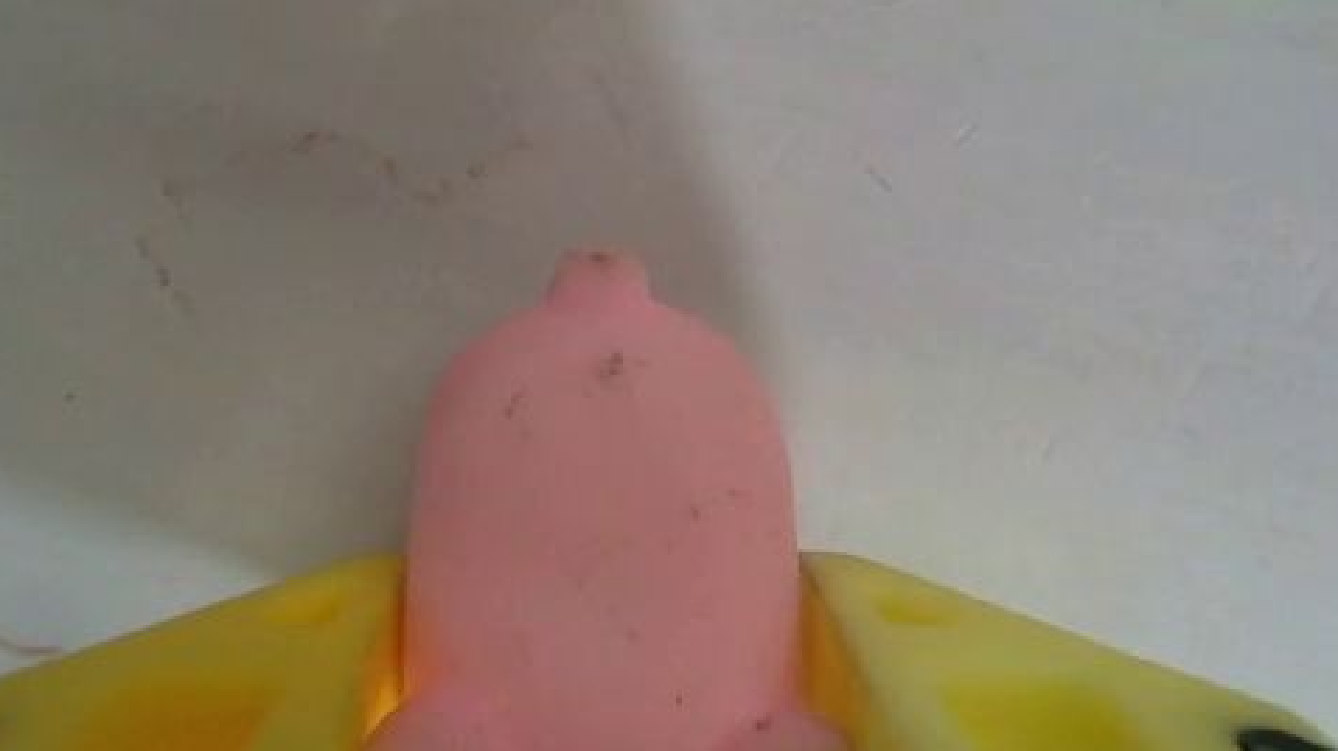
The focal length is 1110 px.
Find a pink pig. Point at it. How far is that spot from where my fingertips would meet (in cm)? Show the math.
Where the fingertips would meet: pixel (610, 612), depth ≈ 9.4 cm
Pink pig: pixel (604, 721), depth ≈ 7.1 cm
Forward = object depth - fingertip depth = 7.1 - 9.4 = -2.3 cm
Right of the fingertips ≈ -0.1 cm
Down from the fingertips ≈ -0.1 cm
Total distance = √(forward² + right² + down²) = √((-2.3)² + (-0.1)² + (-0.1)²) = 2.3 cm
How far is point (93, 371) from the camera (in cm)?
10.0
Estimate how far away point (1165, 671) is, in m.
0.070
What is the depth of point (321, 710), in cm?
6.6
